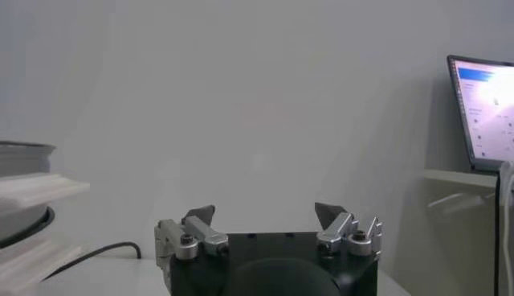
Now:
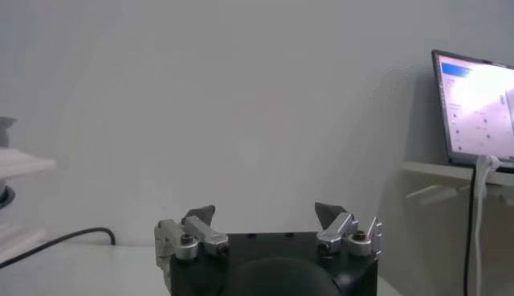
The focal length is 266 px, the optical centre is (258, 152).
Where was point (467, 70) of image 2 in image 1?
[488, 73]
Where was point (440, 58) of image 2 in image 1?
[456, 63]
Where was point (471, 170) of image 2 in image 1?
[495, 176]
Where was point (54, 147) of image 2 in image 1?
[84, 167]
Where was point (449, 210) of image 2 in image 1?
[475, 219]
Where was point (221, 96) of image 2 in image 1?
[237, 112]
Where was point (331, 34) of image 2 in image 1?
[342, 46]
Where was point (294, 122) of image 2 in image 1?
[309, 134]
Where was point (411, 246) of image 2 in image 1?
[437, 257]
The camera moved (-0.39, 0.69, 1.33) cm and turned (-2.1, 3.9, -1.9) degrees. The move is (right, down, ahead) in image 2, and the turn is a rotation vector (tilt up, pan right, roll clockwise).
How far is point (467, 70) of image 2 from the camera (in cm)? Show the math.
Same point in image 1: (488, 73)
Lens distortion: small
With the camera's turn undone = (488, 73) rotated by (2.1, -3.9, 1.9) degrees = (463, 74)
Disparity in x = 463 - 467 = -4 px, too small to triangulate
Depth by eye ≈ 64.4 cm
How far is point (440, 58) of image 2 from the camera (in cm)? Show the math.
Same point in image 1: (456, 63)
Lens distortion: small
With the camera's turn undone = (456, 63) rotated by (2.1, -3.9, 1.9) degrees = (434, 63)
Disparity in x = 434 - 440 = -6 px, too small to triangulate
Depth by eye ≈ 63.3 cm
